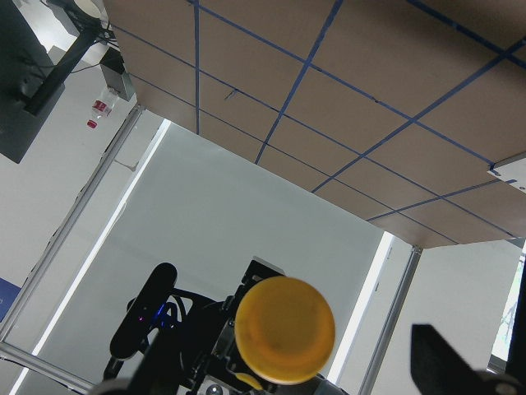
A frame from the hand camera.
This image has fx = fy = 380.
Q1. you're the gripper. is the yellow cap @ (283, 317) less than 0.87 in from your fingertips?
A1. No

